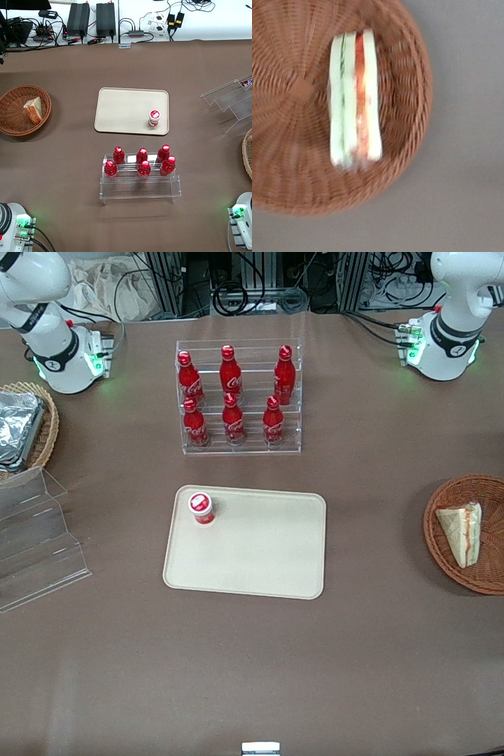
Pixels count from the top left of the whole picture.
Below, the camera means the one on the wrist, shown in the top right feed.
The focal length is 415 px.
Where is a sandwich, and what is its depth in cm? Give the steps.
Position in the image: (356, 99)
Edge pixels: (330, 99), (378, 98)
Size in the image = √((378 - 330)² + (99 - 98)²) = 48 px
Physical size ≈ 4.9 cm
Depth = focal length · physical size / size in the image = 415 · 4.9 / 48 = 42.4 cm
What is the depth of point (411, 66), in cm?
45.2
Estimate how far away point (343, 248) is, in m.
0.59
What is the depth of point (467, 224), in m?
0.57
